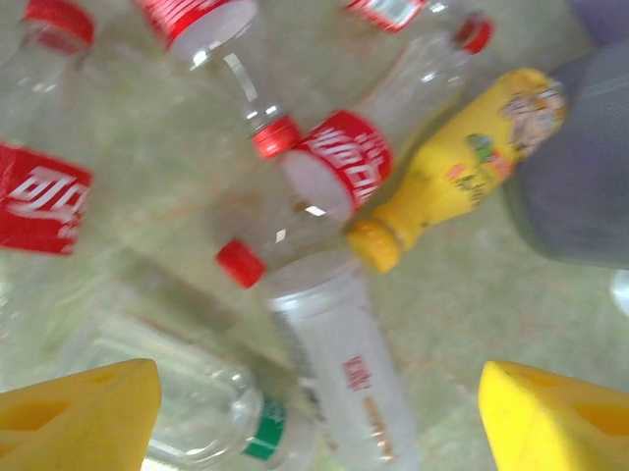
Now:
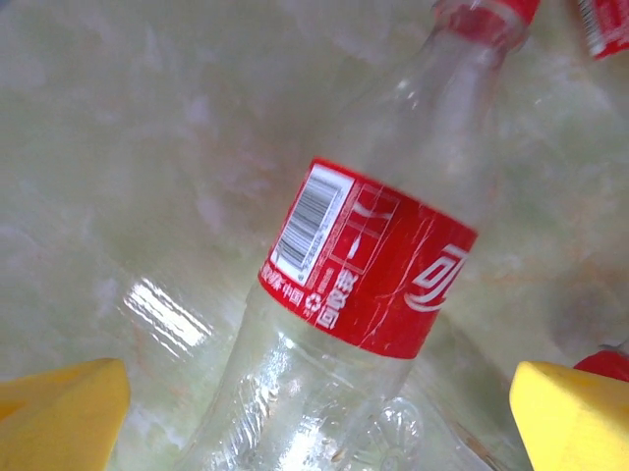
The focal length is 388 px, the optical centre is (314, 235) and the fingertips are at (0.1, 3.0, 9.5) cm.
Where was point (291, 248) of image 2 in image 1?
out of view
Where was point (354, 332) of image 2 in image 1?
out of view
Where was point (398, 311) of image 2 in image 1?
[7, 217]
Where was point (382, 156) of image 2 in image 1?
out of view
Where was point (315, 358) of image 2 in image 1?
out of view
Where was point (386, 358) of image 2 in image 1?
[13, 249]
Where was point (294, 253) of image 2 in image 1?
out of view
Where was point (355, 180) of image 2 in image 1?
out of view
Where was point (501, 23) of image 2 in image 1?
[68, 40]
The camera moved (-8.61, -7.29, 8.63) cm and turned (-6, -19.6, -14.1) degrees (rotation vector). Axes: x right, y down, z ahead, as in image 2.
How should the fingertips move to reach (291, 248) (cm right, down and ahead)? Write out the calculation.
In image 1: out of view, so can't triangulate
Depth by eye ≈ 11.8 cm
Right of the camera = (x - centre x) · depth / focal length = (291 - 314) · 11.8 / 388 = -0.7 cm
Down from the camera = (y - centre y) · depth / focal length = (248 - 235) · 11.8 / 388 = 0.4 cm
Offset = (right, down, depth) - fingertips = (-0.7, 0.4, 11.8) - (0.1, 3.0, 9.5) = (-0.8, -2.6, 2.3) cm
Between the fingers? no
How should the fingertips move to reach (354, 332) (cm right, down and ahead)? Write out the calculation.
In image 1: out of view, so can't triangulate
Depth by eye ≈ 11.0 cm
Right of the camera = (x - centre x) · depth / focal length = (354 - 314) · 11.0 / 388 = 1.1 cm
Down from the camera = (y - centre y) · depth / focal length = (332 - 235) · 11.0 / 388 = 2.8 cm
Offset = (right, down, depth) - fingertips = (1.1, 2.8, 11.0) - (0.1, 3.0, 9.5) = (1.0, -0.2, 1.5) cm
Between the fingers? maybe
